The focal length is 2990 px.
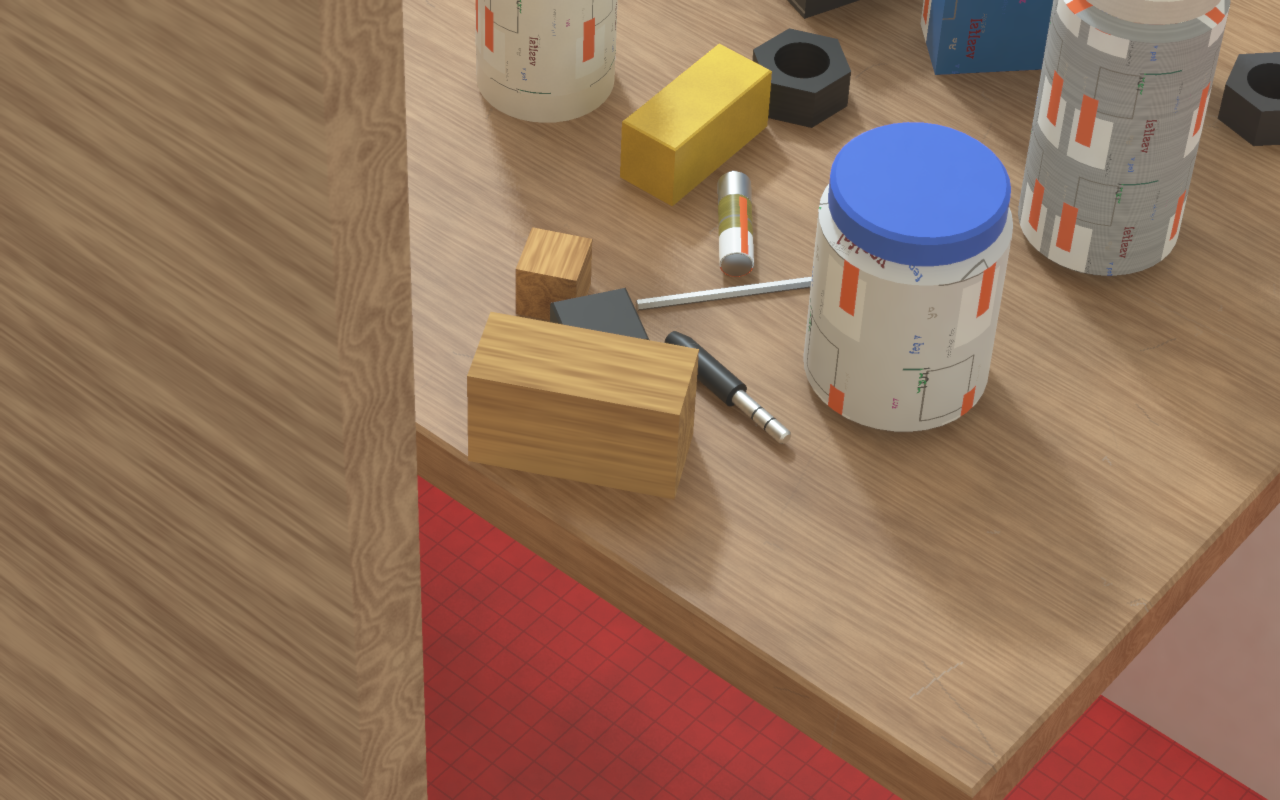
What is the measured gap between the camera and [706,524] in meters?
1.147

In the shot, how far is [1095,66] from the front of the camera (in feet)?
3.829

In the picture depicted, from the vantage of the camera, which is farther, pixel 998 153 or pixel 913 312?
pixel 998 153

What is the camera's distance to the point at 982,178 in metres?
1.130

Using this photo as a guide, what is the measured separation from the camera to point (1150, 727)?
86.76 inches

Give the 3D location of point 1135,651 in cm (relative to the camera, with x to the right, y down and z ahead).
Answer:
(18.9, 9.6, 114.1)

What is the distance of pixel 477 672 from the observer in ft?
7.278

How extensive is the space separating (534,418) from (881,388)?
0.136 meters

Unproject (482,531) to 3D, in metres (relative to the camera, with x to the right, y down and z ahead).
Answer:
(-0.122, 0.102, 2.314)

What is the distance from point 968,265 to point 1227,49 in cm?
29.3

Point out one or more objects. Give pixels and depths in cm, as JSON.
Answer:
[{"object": "jar", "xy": [908, 276], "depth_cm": 111.8}, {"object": "block", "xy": [581, 404], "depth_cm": 112.9}]

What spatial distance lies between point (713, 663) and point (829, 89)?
0.294m

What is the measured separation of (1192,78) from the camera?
46.12 inches

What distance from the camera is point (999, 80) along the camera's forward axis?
52.51 inches

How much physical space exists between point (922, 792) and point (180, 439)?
1.723ft

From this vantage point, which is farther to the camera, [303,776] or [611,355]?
[611,355]

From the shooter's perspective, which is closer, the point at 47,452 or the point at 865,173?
the point at 47,452

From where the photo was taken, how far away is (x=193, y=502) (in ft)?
2.062
